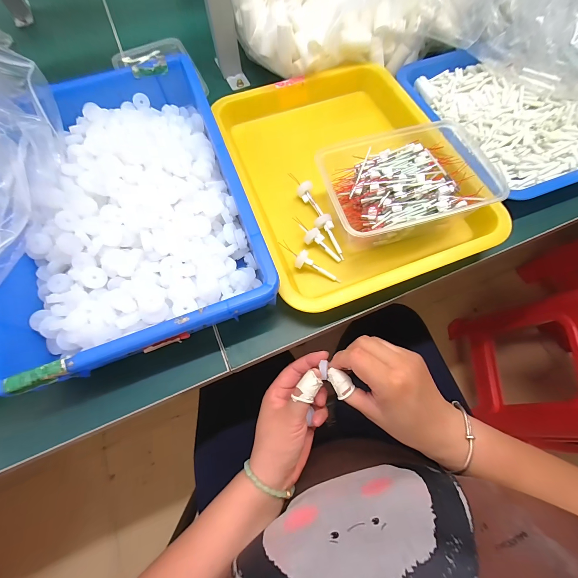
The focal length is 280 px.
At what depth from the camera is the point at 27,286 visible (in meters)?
0.27

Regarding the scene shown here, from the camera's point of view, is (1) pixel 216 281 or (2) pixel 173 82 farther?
(2) pixel 173 82

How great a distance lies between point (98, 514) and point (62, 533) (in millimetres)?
100

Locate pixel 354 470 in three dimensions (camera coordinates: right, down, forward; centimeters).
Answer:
(7.2, 19.9, 30.5)

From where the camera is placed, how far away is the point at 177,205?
0.960 feet

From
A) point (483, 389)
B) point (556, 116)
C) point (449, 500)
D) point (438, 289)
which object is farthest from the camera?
point (438, 289)

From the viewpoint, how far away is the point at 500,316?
1.05 metres

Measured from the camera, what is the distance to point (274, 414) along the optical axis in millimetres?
298

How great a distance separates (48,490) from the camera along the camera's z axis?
84.3cm

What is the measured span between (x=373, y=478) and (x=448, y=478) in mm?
69

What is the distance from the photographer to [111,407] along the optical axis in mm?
284

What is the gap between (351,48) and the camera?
38.5 cm

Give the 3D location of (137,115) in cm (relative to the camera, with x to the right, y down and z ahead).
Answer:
(-18.2, -20.9, 33.5)

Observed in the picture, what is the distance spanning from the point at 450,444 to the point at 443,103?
430 mm

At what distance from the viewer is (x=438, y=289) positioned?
1026 millimetres

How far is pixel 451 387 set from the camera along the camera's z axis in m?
0.49

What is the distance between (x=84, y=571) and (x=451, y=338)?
130.3 cm

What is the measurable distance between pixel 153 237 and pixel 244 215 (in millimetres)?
93

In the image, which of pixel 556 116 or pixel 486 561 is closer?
pixel 486 561

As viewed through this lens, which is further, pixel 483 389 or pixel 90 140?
pixel 483 389

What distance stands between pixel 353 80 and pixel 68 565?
4.357 feet

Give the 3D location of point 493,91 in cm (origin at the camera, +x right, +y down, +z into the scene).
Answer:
(28.9, -28.0, 39.5)

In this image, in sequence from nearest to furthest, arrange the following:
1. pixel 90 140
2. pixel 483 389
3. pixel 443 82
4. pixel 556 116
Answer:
pixel 90 140, pixel 556 116, pixel 443 82, pixel 483 389
